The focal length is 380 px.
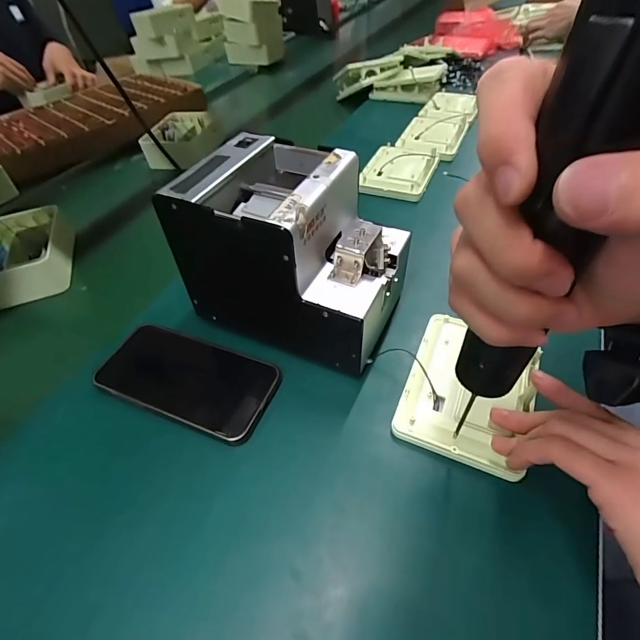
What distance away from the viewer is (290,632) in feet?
0.75

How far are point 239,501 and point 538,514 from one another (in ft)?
0.68

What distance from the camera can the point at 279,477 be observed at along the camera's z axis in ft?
0.95

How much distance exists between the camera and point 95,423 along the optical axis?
1.092 feet

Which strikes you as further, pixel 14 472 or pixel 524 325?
pixel 14 472

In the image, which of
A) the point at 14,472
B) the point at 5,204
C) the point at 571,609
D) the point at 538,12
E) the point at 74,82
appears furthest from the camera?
the point at 538,12

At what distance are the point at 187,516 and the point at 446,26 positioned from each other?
4.138 feet

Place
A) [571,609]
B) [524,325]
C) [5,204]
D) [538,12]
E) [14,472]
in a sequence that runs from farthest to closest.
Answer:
[538,12] → [5,204] → [14,472] → [571,609] → [524,325]

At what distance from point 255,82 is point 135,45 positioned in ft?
1.09

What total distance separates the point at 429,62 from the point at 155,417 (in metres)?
0.93

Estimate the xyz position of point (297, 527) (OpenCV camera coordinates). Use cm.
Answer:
(-1.6, 14.5, 26.9)

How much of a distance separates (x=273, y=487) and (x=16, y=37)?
1465 millimetres

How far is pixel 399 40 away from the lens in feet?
4.29

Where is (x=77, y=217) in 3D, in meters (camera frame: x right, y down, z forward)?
(-0.412, -0.174, 0.653)

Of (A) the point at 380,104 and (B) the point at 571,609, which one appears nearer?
(B) the point at 571,609

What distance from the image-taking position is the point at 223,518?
0.27 m

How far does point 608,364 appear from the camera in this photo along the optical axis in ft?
0.73

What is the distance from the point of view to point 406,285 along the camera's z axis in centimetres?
43.0

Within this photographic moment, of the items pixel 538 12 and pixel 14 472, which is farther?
pixel 538 12

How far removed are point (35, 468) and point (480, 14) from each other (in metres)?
1.33

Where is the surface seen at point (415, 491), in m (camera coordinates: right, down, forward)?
(0.071, 0.127, 0.284)

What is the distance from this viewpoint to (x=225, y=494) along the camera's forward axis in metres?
0.28

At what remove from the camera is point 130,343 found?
369mm
